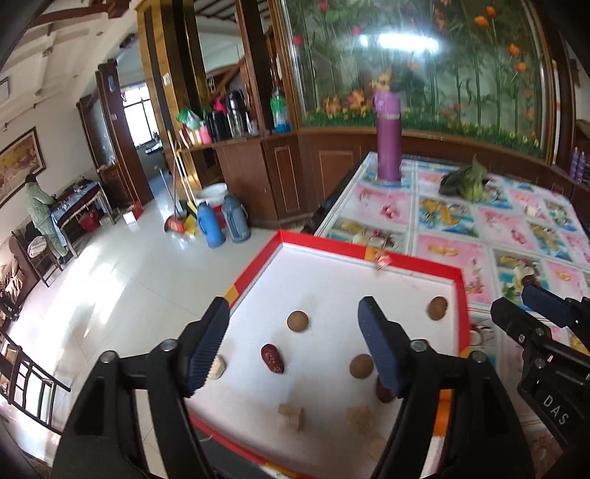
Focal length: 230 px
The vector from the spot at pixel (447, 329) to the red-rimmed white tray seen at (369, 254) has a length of 139 millimeters.
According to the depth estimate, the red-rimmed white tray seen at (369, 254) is 280 millimeters from the camera.
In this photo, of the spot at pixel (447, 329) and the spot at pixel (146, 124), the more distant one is the spot at pixel (146, 124).
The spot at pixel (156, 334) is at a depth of 1112 millimeters.
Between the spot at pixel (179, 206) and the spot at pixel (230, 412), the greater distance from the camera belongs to the spot at pixel (179, 206).
